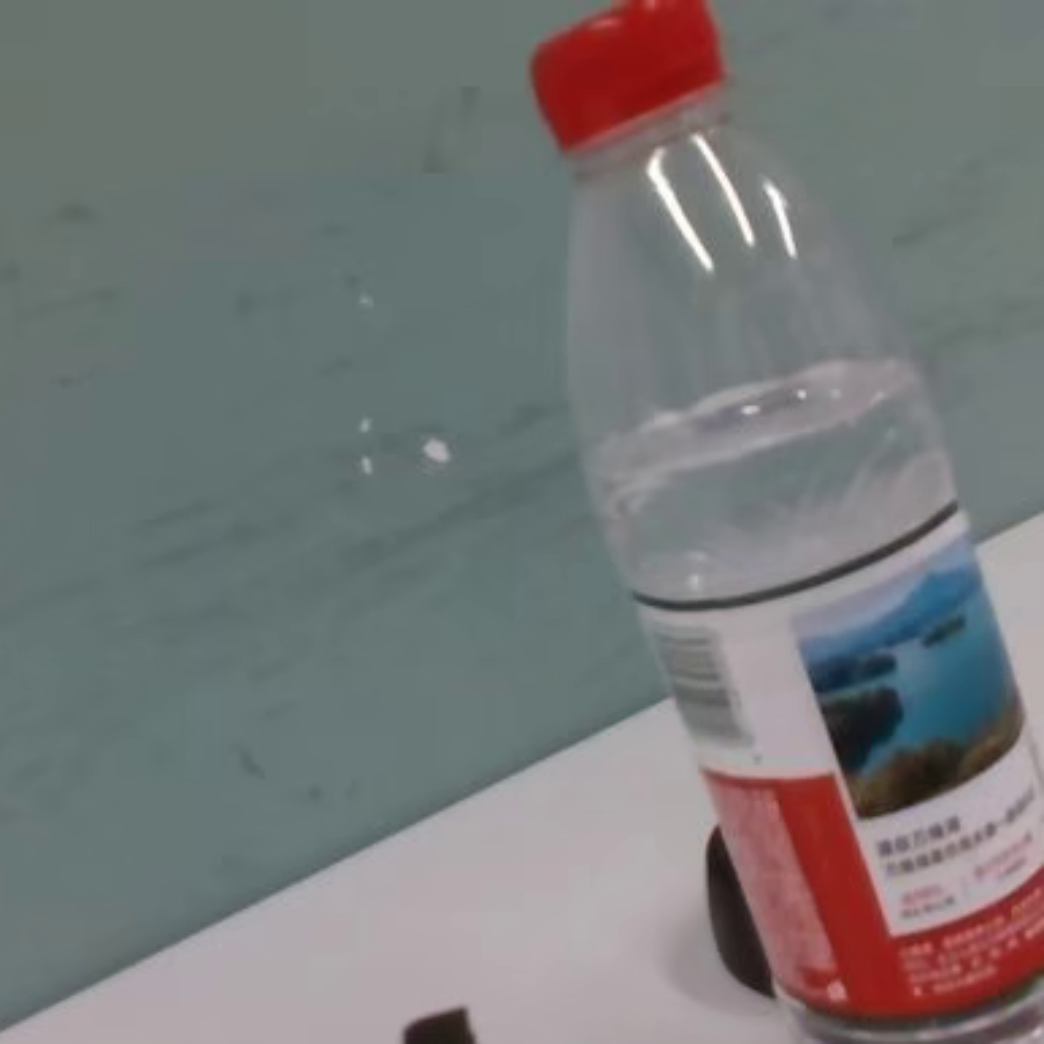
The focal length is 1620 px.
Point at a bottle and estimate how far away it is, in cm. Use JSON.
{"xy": [769, 474], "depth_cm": 27.7}
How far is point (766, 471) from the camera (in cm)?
27.7
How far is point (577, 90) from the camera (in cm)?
28.0
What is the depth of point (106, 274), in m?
0.529
